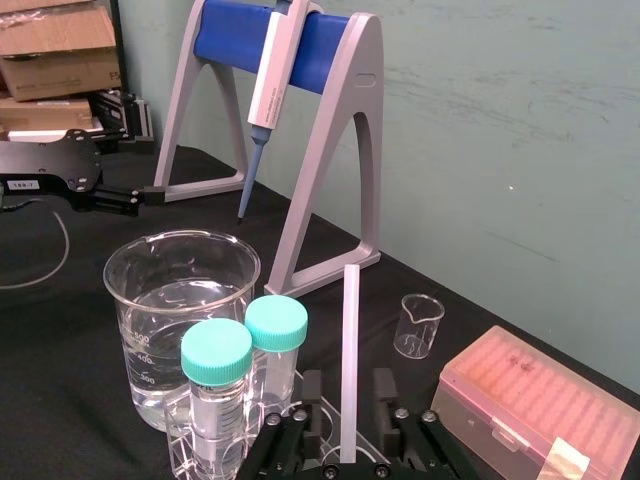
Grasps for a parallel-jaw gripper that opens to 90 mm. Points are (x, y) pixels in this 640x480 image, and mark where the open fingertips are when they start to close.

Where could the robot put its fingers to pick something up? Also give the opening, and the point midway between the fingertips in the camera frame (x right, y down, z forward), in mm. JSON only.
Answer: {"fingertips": [[384, 320], [447, 342]], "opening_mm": 60, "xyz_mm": [86, 80, 370]}

